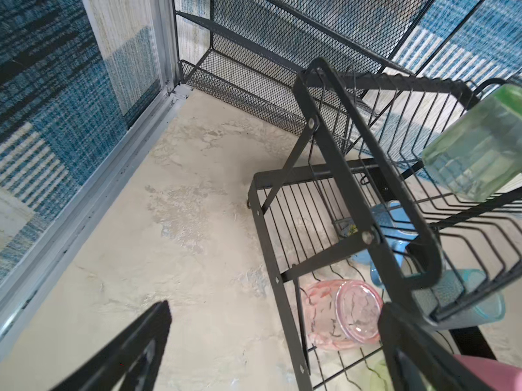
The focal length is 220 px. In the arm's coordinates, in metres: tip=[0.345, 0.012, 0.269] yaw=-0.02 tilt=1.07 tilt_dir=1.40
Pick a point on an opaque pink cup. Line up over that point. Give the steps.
Opaque pink cup: at (502, 376)
Going straight down, the gripper lands at: (226, 334)
Offset right in the image ≈ 0.317 m
Offset up in the image ≈ -0.040 m
Image right, in the arm's axes = (cos(yaw), sin(yaw)) = (cos(-0.02), sin(-0.02)) = (1.000, -0.020)
Image up, in the arm's axes = (-sin(yaw), cos(yaw)) = (0.020, 1.000)
Move = offset right × image right + offset up × image up = 0.317 × (1.000, -0.020) + (-0.040) × (0.020, 1.000) = (0.316, -0.046) m
Target = tip + move = (0.345, 0.012) + (0.316, -0.046) = (0.661, -0.034) m
Length of the move = √(0.316² + (-0.046)²) = 0.319 m
Already lined up (within 0.02 m)? 0.319 ≥ 0.02, so no
